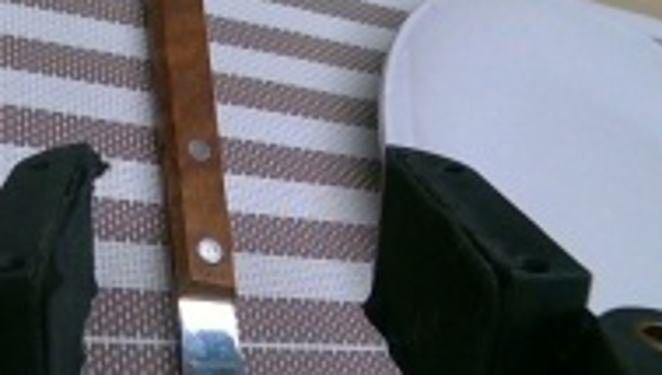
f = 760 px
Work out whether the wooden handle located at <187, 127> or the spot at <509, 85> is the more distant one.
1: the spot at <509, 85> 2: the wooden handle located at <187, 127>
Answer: 1
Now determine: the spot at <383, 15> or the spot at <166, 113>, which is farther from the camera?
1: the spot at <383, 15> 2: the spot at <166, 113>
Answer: 1
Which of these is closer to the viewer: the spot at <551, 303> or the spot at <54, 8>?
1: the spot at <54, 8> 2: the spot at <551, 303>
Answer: 2
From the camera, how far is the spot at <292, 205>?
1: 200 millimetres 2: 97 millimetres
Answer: 1
